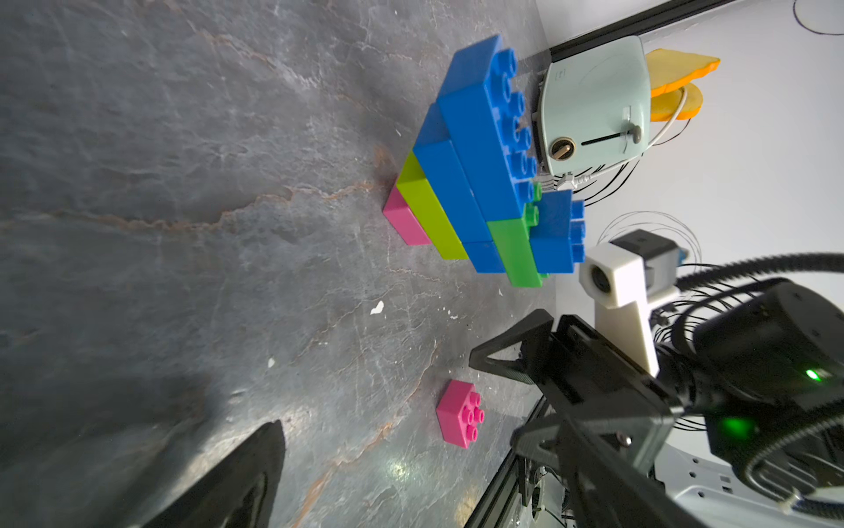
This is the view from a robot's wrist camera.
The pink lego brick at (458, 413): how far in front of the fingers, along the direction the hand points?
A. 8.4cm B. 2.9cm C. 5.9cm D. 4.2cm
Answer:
A
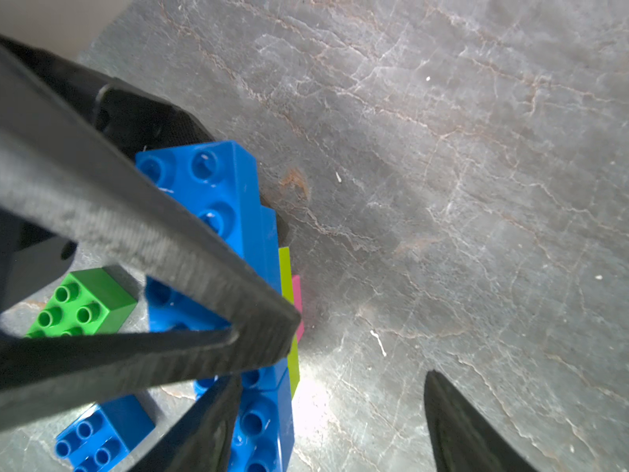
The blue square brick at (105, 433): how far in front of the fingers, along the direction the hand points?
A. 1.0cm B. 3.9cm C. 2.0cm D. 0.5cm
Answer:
C
